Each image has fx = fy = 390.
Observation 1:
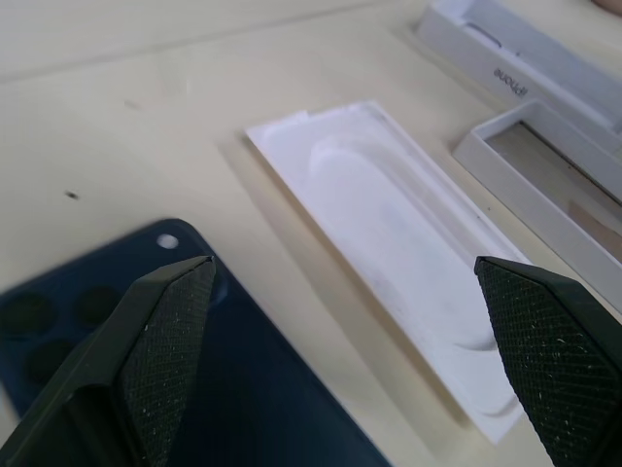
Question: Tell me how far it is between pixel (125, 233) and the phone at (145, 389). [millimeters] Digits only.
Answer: 99

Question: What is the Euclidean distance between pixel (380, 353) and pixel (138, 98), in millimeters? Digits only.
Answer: 170

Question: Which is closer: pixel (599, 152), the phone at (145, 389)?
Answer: phone at (145, 389)

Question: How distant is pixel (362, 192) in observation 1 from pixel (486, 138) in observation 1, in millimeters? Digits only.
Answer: 113

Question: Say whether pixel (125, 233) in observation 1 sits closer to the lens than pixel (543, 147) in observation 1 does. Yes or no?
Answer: Yes

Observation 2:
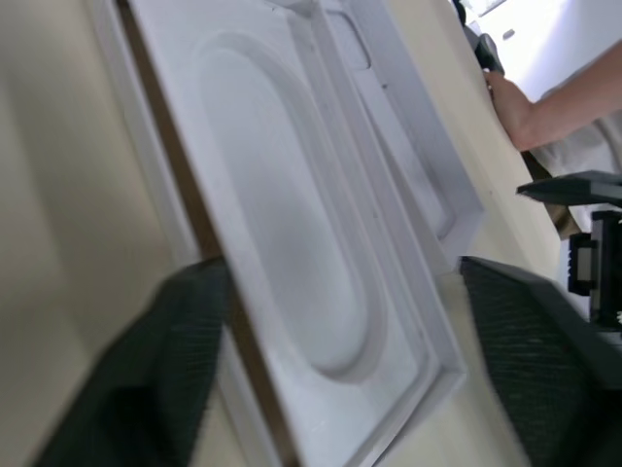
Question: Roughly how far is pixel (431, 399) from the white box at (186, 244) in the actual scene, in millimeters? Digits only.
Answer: 120

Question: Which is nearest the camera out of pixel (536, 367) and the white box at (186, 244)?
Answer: pixel (536, 367)

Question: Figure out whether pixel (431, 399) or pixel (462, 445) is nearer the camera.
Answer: pixel (431, 399)

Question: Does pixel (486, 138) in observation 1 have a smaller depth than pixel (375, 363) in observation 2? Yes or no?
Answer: No

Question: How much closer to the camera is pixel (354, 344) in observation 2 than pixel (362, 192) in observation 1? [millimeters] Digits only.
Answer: 57

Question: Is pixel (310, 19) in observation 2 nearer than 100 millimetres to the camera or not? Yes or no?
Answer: No

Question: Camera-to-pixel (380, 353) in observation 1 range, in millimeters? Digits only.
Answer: 151

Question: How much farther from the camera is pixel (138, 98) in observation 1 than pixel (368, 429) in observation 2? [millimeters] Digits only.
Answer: 74

